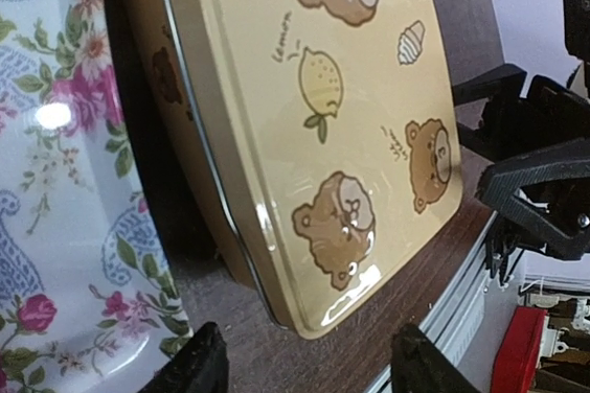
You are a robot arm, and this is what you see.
Question: Relative to the gripper's current aim, how far over and up or down is the floral tray near (72,310) (cm)? Tell me briefly.
Answer: The offset is 8 cm to the left and 1 cm up.

